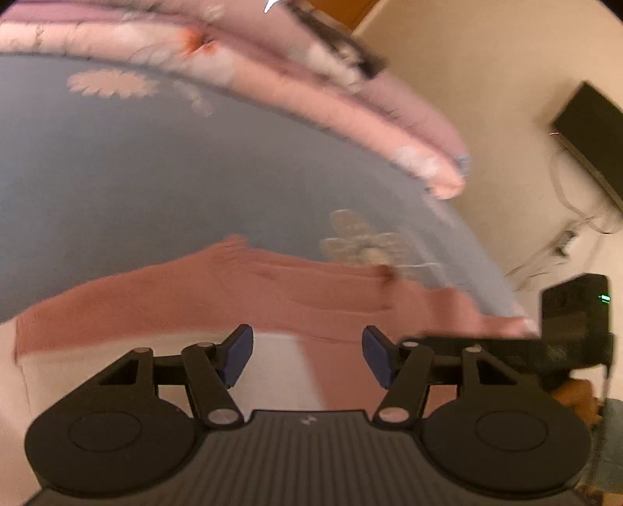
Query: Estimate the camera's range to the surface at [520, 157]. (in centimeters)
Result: 118.7
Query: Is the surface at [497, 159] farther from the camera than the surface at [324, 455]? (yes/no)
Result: Yes
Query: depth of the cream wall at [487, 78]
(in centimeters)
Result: 128.0
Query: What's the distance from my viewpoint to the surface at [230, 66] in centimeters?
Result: 41.8
